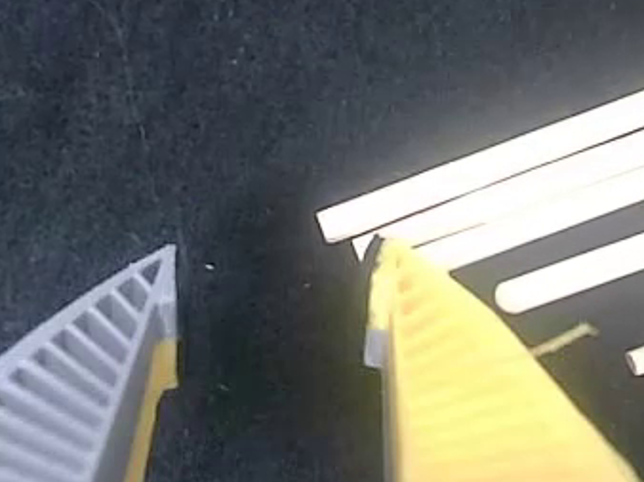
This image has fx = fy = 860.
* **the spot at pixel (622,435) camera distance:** 16 cm
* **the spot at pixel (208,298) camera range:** 14 cm
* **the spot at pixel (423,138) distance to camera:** 14 cm
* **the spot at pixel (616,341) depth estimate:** 15 cm
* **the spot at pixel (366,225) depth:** 15 cm
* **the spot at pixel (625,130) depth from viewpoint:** 15 cm
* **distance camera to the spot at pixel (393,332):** 12 cm
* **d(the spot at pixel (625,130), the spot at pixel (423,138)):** 3 cm
